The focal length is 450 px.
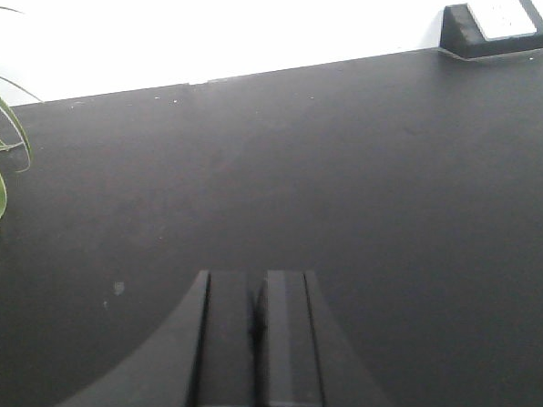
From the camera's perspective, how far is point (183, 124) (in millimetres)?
637

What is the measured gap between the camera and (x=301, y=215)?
1.345 ft

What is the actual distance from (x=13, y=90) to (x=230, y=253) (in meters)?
0.590

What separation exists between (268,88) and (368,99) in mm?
178

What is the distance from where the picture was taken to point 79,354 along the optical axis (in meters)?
0.294

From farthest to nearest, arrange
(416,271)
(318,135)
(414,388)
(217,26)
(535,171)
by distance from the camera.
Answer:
(217,26) > (318,135) > (535,171) > (416,271) > (414,388)

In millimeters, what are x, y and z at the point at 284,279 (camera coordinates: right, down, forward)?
(3, 19, 111)

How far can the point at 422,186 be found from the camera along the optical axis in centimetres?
43.0

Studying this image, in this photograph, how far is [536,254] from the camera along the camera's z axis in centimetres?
33.4

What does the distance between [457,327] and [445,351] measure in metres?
0.022

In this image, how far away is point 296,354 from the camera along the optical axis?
0.086 meters

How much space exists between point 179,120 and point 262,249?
1.120 ft

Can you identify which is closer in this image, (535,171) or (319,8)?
(535,171)

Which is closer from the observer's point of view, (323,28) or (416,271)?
(416,271)

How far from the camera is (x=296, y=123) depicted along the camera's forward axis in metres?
0.594

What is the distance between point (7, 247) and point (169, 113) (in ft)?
1.090

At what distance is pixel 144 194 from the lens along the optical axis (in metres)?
0.475

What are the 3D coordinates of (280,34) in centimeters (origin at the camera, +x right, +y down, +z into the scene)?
(1.5, -28.7, 75.4)

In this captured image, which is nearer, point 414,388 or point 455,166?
point 414,388

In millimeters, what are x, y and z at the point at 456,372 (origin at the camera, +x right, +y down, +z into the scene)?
(102, 94, 256)

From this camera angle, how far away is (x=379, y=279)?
1.073ft

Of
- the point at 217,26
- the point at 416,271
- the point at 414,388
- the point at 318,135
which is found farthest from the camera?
the point at 217,26

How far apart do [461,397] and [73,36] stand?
2.525ft
